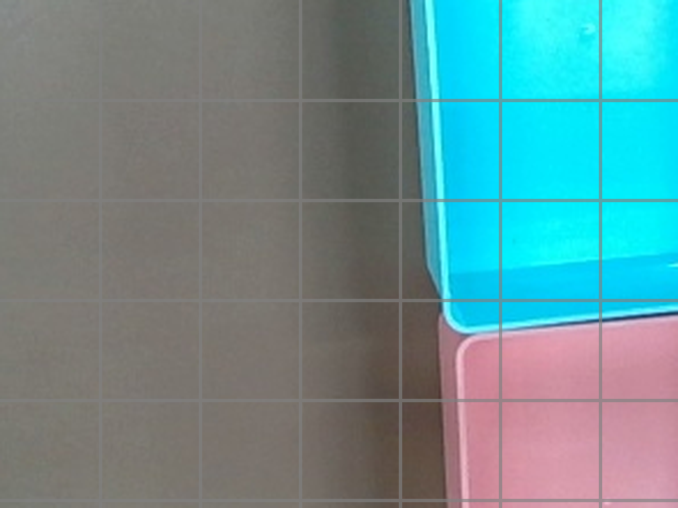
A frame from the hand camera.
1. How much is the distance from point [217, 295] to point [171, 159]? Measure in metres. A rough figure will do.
0.10
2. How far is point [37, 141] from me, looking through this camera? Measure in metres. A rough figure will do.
0.56
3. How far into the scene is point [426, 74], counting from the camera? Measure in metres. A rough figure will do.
0.52
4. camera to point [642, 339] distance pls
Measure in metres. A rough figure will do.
0.63
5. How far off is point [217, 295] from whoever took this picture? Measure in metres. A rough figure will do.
0.59
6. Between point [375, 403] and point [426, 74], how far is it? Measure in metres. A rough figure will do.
0.23
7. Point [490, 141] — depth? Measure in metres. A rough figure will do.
0.59
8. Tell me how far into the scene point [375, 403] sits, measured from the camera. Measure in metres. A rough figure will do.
0.62
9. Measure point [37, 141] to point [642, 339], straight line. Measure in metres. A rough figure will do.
0.43
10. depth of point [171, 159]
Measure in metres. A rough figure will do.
0.57
